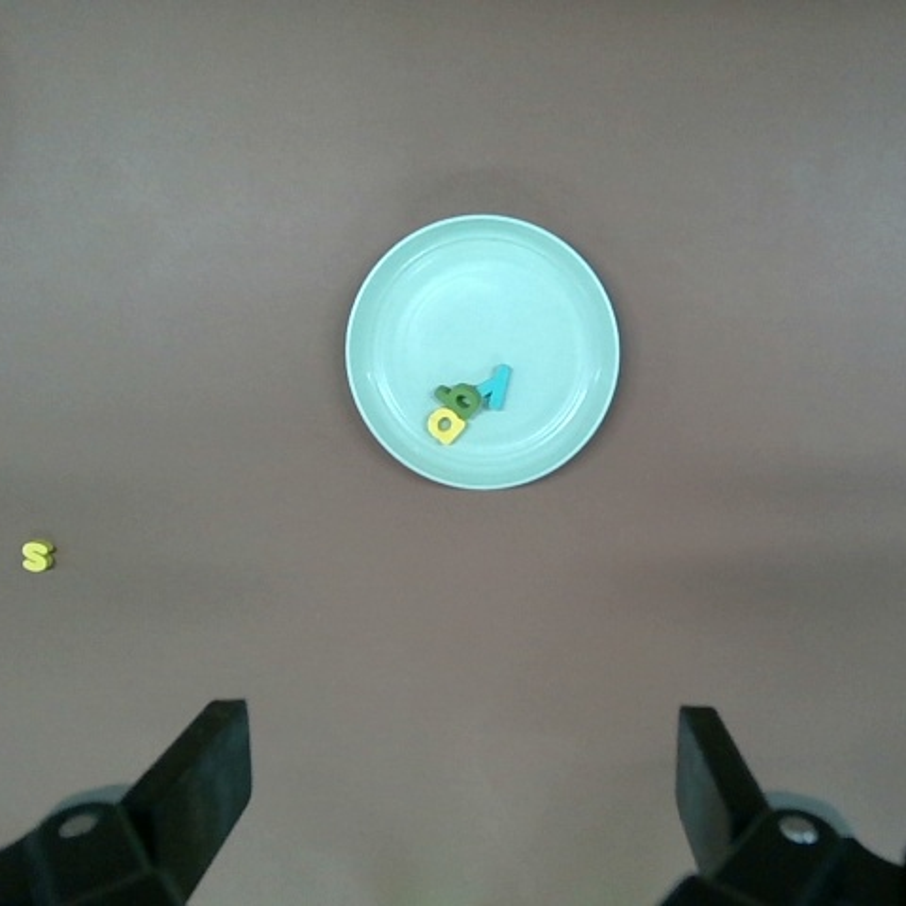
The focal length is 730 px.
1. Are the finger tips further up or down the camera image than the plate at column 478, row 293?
down
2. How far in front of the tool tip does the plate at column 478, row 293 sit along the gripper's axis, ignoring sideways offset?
39.3 centimetres
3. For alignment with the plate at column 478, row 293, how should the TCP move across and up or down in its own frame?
1.5 centimetres left, then 13.5 centimetres up
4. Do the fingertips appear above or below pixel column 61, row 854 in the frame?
above
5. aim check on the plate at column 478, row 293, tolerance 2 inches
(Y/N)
N
